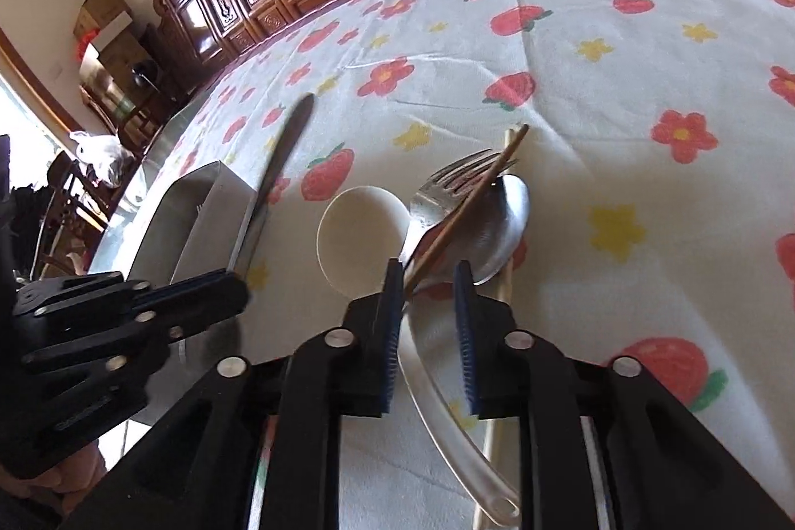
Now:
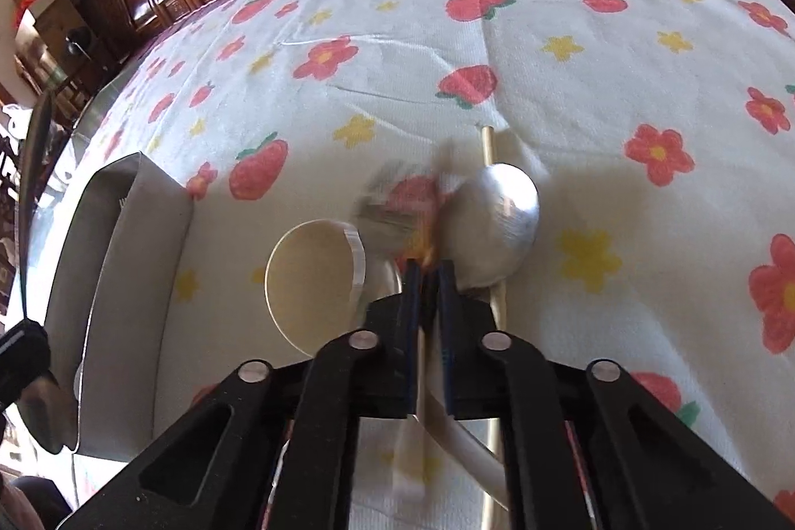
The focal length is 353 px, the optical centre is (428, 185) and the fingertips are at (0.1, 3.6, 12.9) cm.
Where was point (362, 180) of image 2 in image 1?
[418, 177]
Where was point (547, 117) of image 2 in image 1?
[580, 111]
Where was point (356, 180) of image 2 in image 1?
[413, 178]
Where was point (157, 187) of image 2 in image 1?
[235, 190]
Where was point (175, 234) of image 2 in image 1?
[250, 233]
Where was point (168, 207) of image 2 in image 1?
[244, 208]
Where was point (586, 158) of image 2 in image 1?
[614, 143]
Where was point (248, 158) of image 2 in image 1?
[318, 166]
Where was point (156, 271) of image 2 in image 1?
[231, 262]
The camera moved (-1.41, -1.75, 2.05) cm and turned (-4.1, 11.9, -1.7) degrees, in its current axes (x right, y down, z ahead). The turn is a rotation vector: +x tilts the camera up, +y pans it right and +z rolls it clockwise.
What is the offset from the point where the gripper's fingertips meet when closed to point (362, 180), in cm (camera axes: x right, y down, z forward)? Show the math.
Same point in image 1: (418, 177)
Lens distortion: small
Corrected for the turn = (418, 177) rotated by (4.1, -11.9, 1.7) degrees = (344, 150)
Parallax in y = 150 - 180 = -30 px
Pixels from centre = 150 - 185 = -35 px
Depth = (focal length * move down - pixels from centre * move ahead) / parallax = (353 * (-1.75) - (-35) * 2.05) / (-30) = (-617.75 - (-71.75)) / (-30) = -546 / (-30) = 18.2 cm
Right of the camera = (x - centre x) * depth / focal length = (362 - 428) * 18.2 / 353 = -3.4 cm
Down from the camera = (y - centre y) * depth / focal length = (180 - 185) * 18.2 / 353 = -0.3 cm
From the fingertips = (right, down, depth) - fingertips = (-3.4, -0.3, 18.2) - (0.1, 3.6, 12.9) = (-3.5, -3.9, 5.3) cm
Between the fingers? no
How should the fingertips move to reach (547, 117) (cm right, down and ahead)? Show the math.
Same point in image 1: (580, 111)
Lens distortion: too large to triangulate
Estimated depth: about 17.0 cm
Right of the camera: about 6.1 cm
Down from the camera: about -3.4 cm
From the fingertips = (right, down, depth) - fingertips = (6.1, -3.4, 17.0) - (0.1, 3.6, 12.9) = (6.0, -7.0, 4.1) cm
Between the fingers? no
